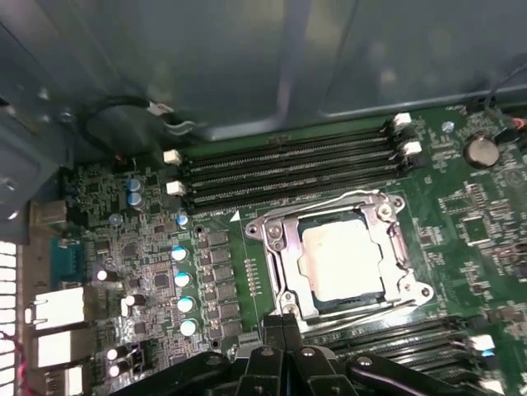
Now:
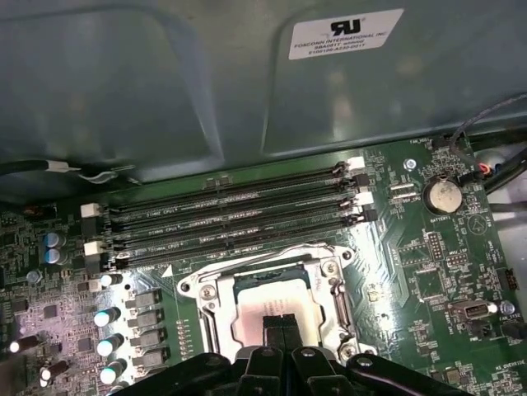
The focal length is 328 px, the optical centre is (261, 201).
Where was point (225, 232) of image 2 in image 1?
[286, 182]
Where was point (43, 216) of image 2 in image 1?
[125, 166]
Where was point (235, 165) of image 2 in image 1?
[293, 126]
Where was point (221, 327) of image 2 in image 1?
[287, 264]
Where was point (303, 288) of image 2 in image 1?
[362, 228]
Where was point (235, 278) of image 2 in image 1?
[299, 220]
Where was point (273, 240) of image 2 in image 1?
[330, 189]
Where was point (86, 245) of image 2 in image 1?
[168, 185]
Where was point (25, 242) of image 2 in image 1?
[108, 191]
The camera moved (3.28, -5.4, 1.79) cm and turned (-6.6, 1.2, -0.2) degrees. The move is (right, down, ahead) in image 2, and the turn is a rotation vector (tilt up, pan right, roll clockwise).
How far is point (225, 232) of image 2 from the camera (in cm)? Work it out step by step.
In image 1: (286, 182)
Lens distortion: small
Corrected for the turn = (286, 182) rotated by (6.6, -1.2, 0.2) degrees = (280, 144)
Disparity in y = 144 - 232 = -88 px
Pixels from centre = 144 - 201 = -57 px
Depth = (focal length · move down - pixels from centre · move ahead) / disparity = (328 · (-5.4) - (-57) · 1.79) / (-88) = (-1771.2 - (-102.03)) / (-88) = -1669.17 / (-88) = 19.0 cm
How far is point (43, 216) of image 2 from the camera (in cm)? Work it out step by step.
In image 1: (125, 166)
Lens distortion: small
Corrected for the turn = (125, 166) rotated by (6.6, -1.2, 0.2) degrees = (114, 126)
Disparity in y = 126 - 216 = -90 px
Pixels from centre = 126 - 201 = -75 px
Depth = (focal length · move down - pixels from centre · move ahead) / disparity = (328 · (-5.4) - (-75) · 1.79) / (-90) = (-1771.2 - (-134.25)) / (-90) = -1636.95 / (-90) = 18.2 cm
